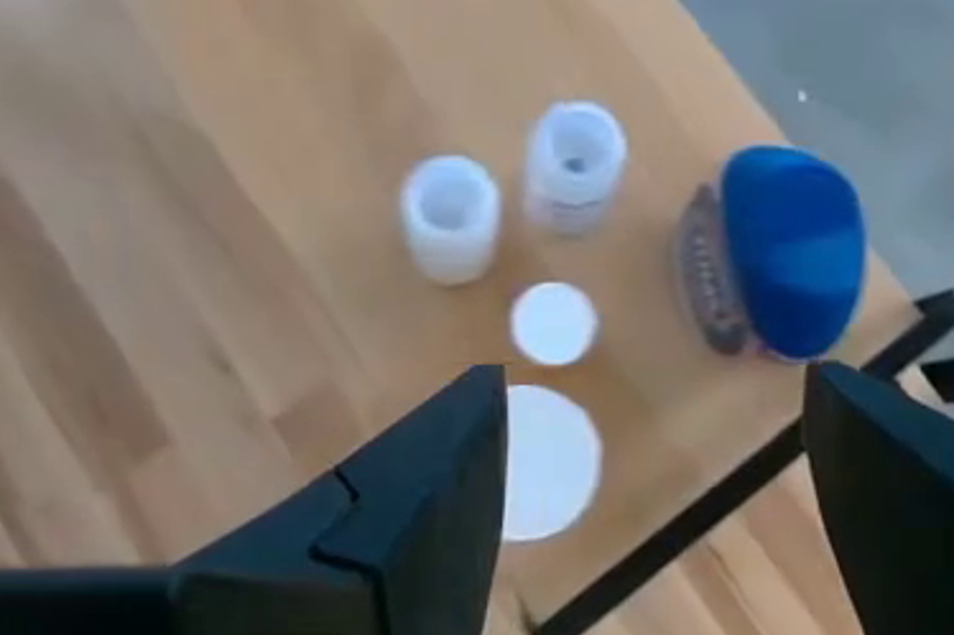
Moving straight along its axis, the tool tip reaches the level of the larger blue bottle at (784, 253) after 136 millimetres.
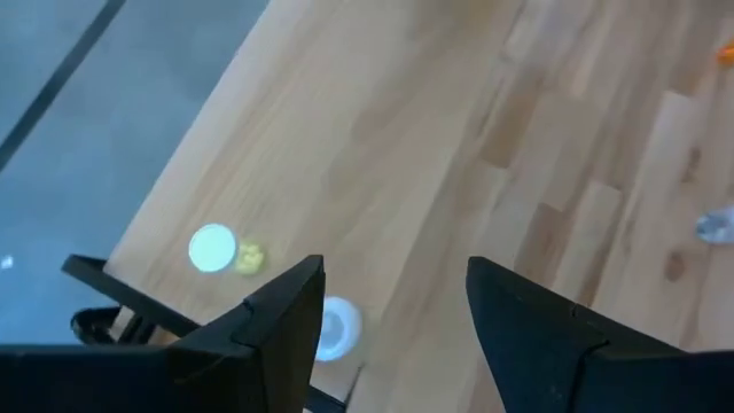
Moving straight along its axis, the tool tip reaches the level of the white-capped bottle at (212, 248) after 87 millimetres.
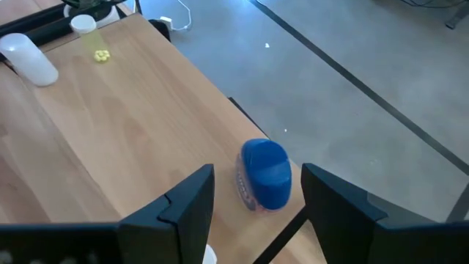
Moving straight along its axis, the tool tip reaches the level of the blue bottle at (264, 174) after 85 millimetres.
